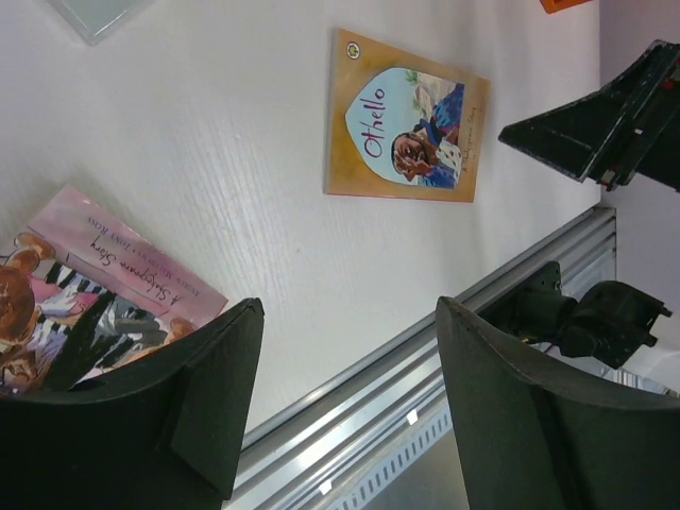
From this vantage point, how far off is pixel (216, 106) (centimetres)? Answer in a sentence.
Along the camera's viewing axis, pixel (216, 106) is 28.0 cm out.
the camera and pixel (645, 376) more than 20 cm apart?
yep
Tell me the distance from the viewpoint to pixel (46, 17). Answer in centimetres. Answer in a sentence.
In camera coordinates, pixel (46, 17) has a depth of 21.9 cm.
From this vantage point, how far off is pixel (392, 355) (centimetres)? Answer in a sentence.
Pixel (392, 355) appears at a camera distance of 42.6 cm.
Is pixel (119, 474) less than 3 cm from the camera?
nope
